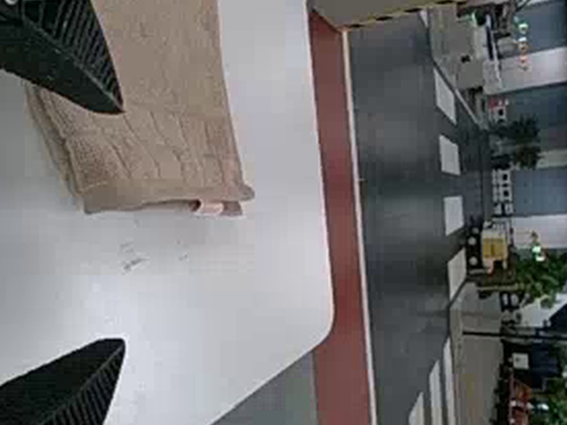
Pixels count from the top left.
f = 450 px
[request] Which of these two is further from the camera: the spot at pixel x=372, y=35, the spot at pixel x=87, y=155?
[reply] the spot at pixel x=372, y=35
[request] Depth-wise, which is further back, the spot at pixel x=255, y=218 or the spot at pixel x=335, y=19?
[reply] the spot at pixel x=335, y=19
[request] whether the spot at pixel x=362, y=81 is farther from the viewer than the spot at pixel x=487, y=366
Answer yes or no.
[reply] no
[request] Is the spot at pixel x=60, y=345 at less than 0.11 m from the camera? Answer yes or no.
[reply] no
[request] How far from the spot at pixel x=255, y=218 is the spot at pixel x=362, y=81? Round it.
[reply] 3.3 m
